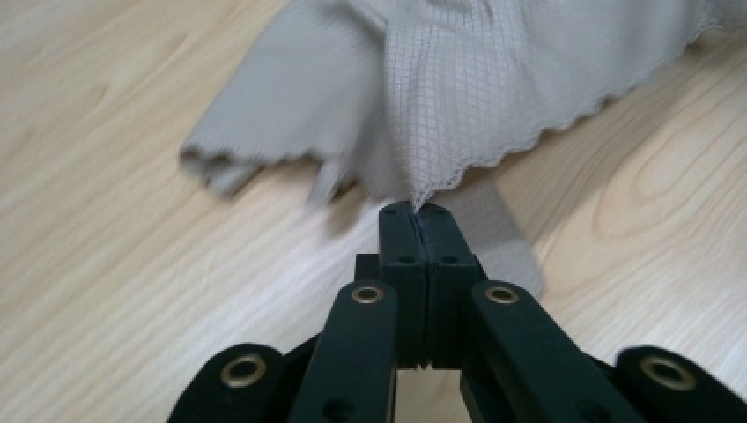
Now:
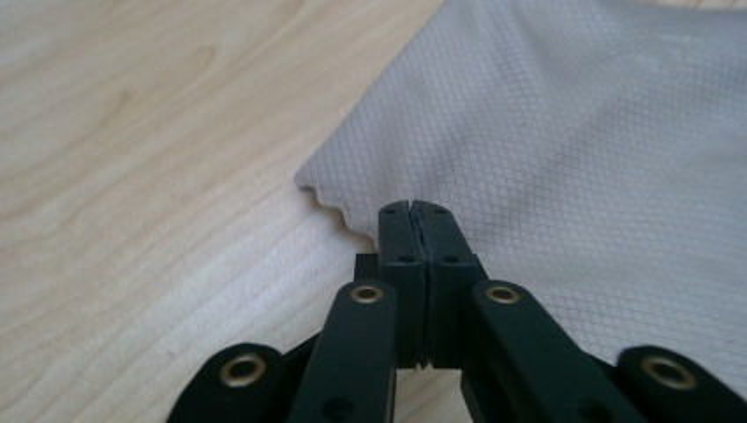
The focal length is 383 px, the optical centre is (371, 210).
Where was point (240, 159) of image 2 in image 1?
[118, 175]
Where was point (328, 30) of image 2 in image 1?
[201, 60]
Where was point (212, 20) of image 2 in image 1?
[107, 62]
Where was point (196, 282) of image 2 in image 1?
[72, 281]
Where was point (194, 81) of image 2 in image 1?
[88, 115]
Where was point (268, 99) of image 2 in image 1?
[146, 123]
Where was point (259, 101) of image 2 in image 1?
[139, 125]
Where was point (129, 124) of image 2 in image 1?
[30, 156]
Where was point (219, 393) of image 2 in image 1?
on the gripper
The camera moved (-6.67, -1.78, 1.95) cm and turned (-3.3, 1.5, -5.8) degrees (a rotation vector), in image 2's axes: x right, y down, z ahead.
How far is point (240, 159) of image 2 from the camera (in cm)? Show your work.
Match in image 1: (118, 175)
Lens distortion: small
With the camera's turn undone = (118, 175) rotated by (3.3, -1.5, 5.8) degrees = (107, 125)
Shift in x = 107 - 240 = -133 px
Pixels from centre = 107 - 371 = -264 px
Depth = (focal length · move right - pixels from centre · move ahead) / shift = (383 · (-6.67) - (-264) · 1.95) / (-133) = (-2554.61 - (-514.8)) / (-133) = -2039.81 / (-133) = 15.3 cm
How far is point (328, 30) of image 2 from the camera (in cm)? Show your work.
Match in image 1: (201, 60)
Lens distortion: small
With the camera's turn undone = (201, 60) rotated by (3.3, -1.5, 5.8) degrees = (202, 14)
Shift in x = 202 - 328 = -126 px
Pixels from centre = 202 - 371 = -169 px
Depth = (focal length · move right - pixels from centre · move ahead) / shift = (383 · (-6.67) - (-169) · 1.95) / (-126) = (-2554.61 - (-329.55)) / (-126) = -2225.06 / (-126) = 17.7 cm
